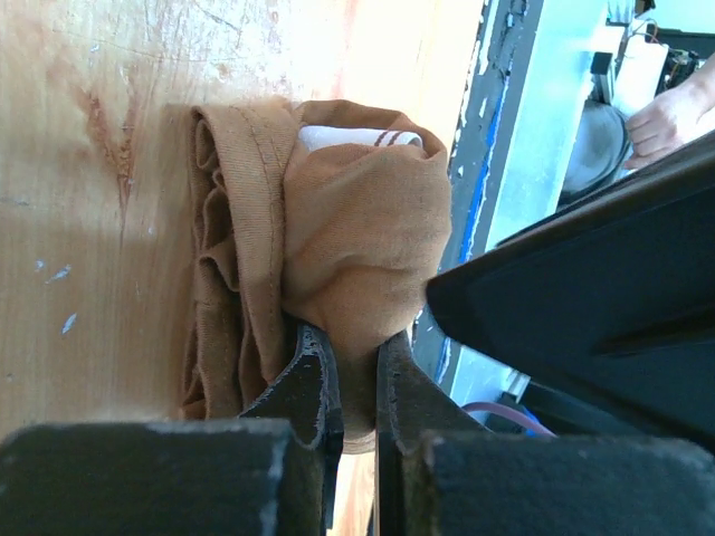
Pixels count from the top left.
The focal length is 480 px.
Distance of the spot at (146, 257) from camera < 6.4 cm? no
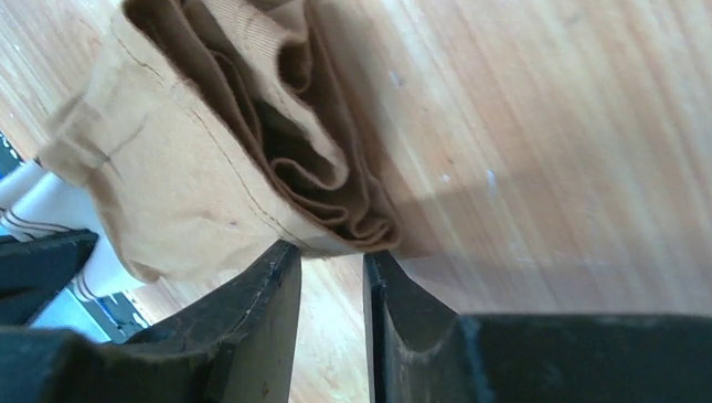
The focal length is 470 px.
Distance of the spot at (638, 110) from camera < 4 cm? no
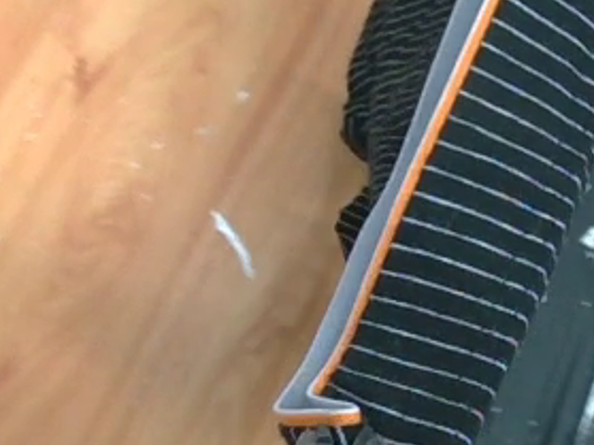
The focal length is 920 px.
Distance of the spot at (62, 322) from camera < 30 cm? no
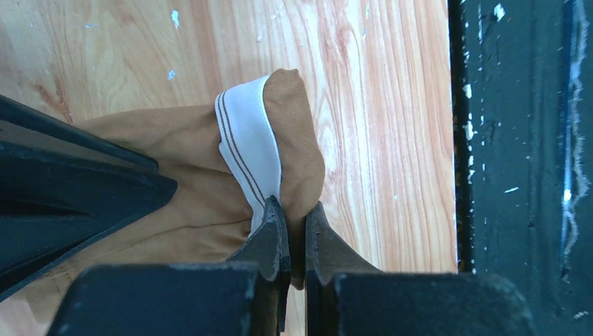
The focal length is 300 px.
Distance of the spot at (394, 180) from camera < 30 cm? yes
